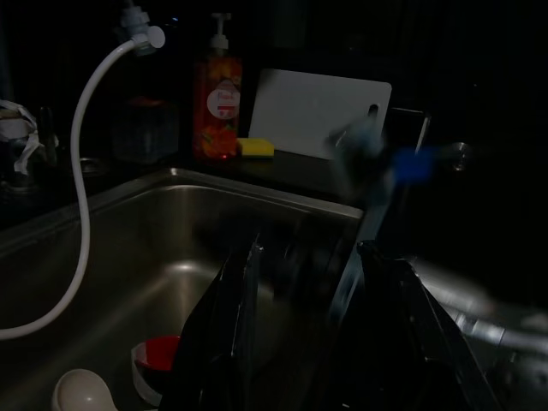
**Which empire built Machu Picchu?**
The Inca Empire built Machu Picchu in the 15th century.

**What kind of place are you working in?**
I'm at a metal sink with a dark counter behind it, in dim light.

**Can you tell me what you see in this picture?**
In a dimly lit scene, dark gripper fingers reach over a metal sink with a white hose, an orange pump bottle, a yellow sponge and a white board around it, and a white ladle-like item and something red inside it.

**depth of the spot at pixel (134, 292)
(Unit: millimetres) Reply in plain English.**
The depth is 568 mm.

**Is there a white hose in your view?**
Yes, a white hose curves down the left side of the view.

